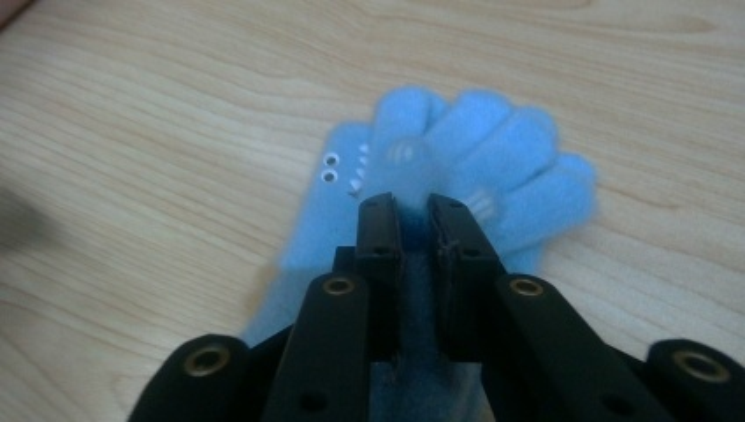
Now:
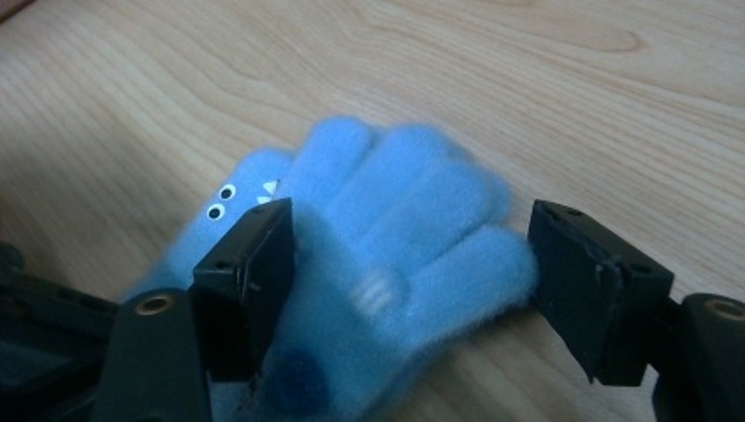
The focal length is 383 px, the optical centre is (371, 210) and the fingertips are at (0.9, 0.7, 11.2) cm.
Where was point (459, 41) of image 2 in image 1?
[455, 17]
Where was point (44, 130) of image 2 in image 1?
[73, 168]
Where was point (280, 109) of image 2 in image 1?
[324, 99]
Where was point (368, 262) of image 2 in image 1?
[470, 183]
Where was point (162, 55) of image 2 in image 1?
[176, 73]
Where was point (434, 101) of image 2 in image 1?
[456, 67]
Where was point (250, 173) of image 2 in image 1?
[344, 141]
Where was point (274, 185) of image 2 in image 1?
[367, 147]
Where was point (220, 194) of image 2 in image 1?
[325, 162]
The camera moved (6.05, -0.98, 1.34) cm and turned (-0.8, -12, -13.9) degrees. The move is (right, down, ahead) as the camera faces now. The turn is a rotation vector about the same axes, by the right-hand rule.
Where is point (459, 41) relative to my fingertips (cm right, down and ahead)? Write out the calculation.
Match in image 1: (455, 17)
Lens distortion: small
Without the rotation = (455, 17) rotated by (0.8, 12, 13.9) degrees = (595, 32)
Shift in x = 595 - 459 = 136 px
Pixels from centre = 595 - 371 = 224 px
Depth = (focal length * move right - pixels from centre * move ahead) / shift = (383 * 6.05 - 224 * 1.34) / 136 = (2317.15 - 300.16) / 136 = 2016.99 / 136 = 14.8 cm
Right of the camera = (x - centre x) * depth / focal length = (459 - 371) * 14.8 / 383 = 3.4 cm
Down from the camera = (y - centre y) * depth / focal length = (41 - 210) * 14.8 / 383 = -6.5 cm
From the fingertips = (right, down, depth) - fingertips = (3.4, -6.5, 14.8) - (0.9, 0.7, 11.2) = (2.5, -7.2, 3.6) cm
Between the fingers? no
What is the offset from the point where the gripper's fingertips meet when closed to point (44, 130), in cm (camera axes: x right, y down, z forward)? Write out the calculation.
Match in image 1: (73, 168)
Lens distortion: small
Without the rotation = (73, 168) rotated by (0.8, 12, 13.9) degrees = (200, 115)
Shift in x = 200 - 44 = 156 px
Pixels from centre = 200 - 371 = -171 px
Depth = (focal length * move right - pixels from centre * move ahead) / shift = (383 * 6.05 - (-171) * 1.34) / 156 = (2317.15 - (-229.14)) / 156 = 2546.29 / 156 = 16.3 cm
Right of the camera: about -14.1 cm
Down from the camera: about -3.4 cm
From the fingertips = (right, down, depth) - fingertips = (-14.1, -3.4, 16.3) - (0.9, 0.7, 11.2) = (-15.0, -4.1, 5.1) cm
Between the fingers? no
